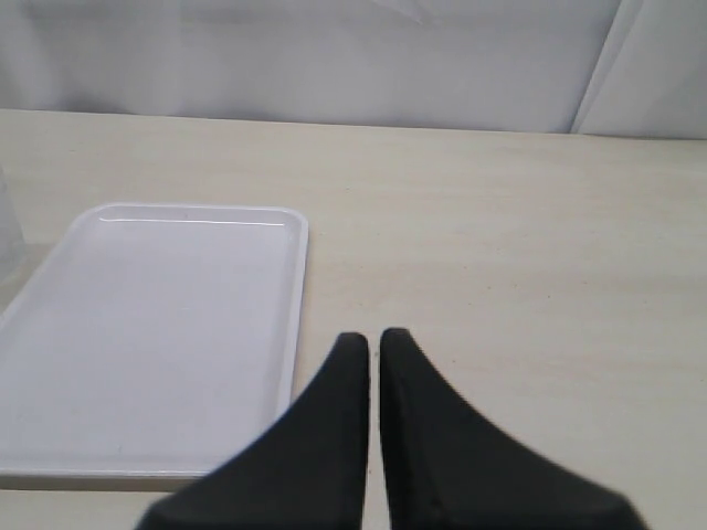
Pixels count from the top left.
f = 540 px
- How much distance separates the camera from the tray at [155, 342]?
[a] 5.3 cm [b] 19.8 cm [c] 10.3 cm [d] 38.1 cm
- [d]
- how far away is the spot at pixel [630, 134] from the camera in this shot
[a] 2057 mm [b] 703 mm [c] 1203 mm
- [b]
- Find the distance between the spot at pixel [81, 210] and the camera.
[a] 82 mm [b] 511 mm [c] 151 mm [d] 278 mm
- [b]
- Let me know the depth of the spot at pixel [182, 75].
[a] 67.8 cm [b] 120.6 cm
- [a]
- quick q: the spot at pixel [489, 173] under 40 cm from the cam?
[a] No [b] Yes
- [a]
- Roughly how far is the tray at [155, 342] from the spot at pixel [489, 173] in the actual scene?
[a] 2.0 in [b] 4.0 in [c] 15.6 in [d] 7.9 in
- [c]
